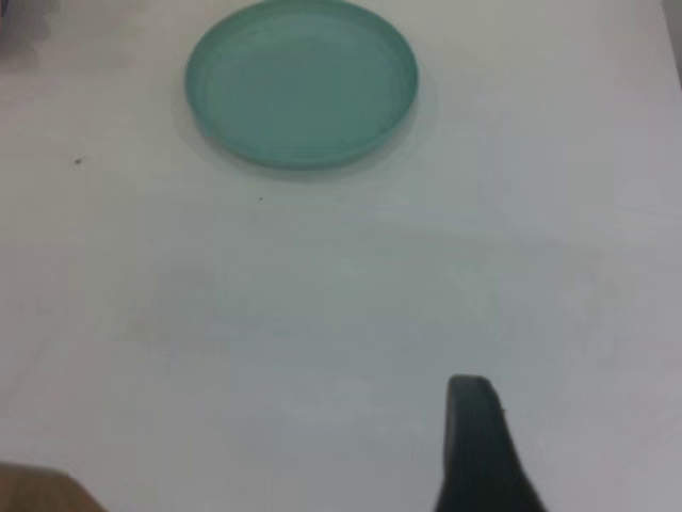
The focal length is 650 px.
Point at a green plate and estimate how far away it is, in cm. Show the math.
Position in the image: (299, 84)
Endpoints: (185, 84), (417, 84)
Size in pixels = 417 - 185 = 232 px
Actual size ~ 20.6 cm
Depth = focal length * actual size / size in pixels = 650 * 20.6 / 232 = 57.7 cm
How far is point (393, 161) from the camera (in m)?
0.552
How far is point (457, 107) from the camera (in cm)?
58.5
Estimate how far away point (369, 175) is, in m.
0.544
